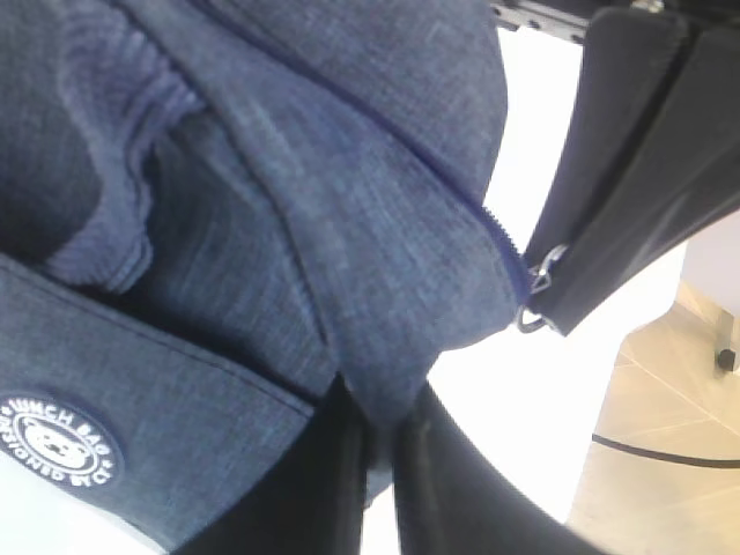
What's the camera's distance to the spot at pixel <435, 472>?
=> 3.1 in
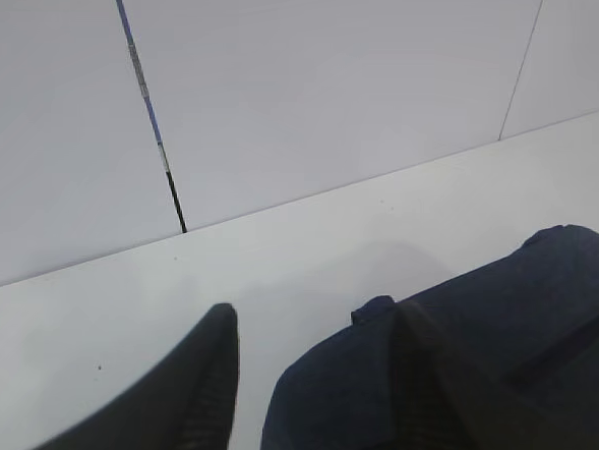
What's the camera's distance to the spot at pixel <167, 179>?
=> 17.1 in
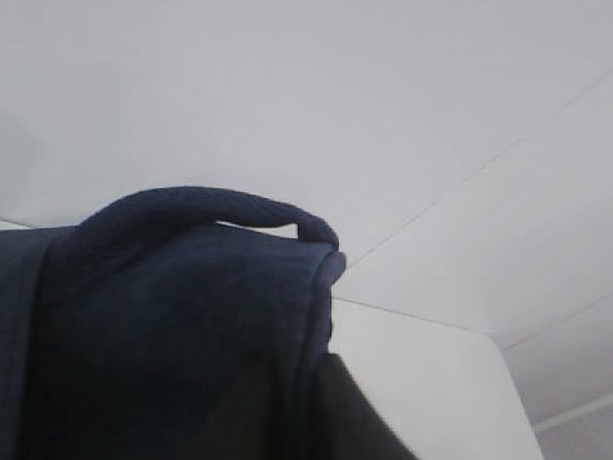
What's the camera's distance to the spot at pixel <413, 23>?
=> 13.8 in
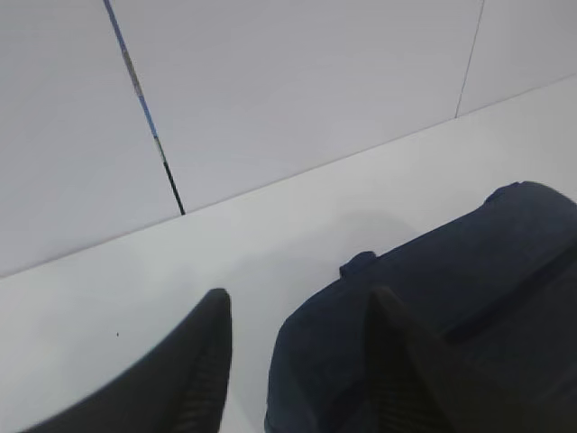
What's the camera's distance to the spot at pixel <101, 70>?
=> 13.5 in
